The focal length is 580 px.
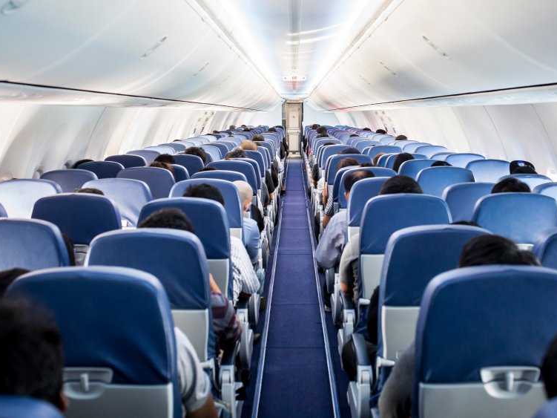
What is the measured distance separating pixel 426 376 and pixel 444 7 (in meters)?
4.37

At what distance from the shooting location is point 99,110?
11485 millimetres

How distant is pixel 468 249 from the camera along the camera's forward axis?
2434 mm

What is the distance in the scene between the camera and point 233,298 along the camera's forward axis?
429 centimetres

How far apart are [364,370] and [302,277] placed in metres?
4.46

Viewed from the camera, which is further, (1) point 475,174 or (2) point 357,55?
(2) point 357,55

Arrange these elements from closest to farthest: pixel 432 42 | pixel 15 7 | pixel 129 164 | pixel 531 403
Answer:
1. pixel 531 403
2. pixel 15 7
3. pixel 432 42
4. pixel 129 164

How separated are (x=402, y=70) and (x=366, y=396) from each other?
7.38 meters

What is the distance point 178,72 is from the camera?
9.27 meters

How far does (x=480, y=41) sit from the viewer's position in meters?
5.53

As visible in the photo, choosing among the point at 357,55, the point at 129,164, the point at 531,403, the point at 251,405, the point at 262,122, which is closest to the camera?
the point at 531,403

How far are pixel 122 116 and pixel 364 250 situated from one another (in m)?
10.5

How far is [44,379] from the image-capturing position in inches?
49.2

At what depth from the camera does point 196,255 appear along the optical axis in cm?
274

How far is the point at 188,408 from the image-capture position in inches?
97.4

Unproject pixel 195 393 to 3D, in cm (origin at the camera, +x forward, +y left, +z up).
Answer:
(242, 34, -76)

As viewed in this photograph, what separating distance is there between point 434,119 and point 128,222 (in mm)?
12612

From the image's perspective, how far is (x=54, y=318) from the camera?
1947 mm

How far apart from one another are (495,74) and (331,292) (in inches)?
116

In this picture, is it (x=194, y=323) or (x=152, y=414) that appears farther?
(x=194, y=323)

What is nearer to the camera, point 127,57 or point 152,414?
point 152,414

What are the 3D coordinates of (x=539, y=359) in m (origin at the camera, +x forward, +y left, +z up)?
(1.99, -0.90, -0.52)

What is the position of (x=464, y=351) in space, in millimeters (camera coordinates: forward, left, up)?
(1987, -641, -490)
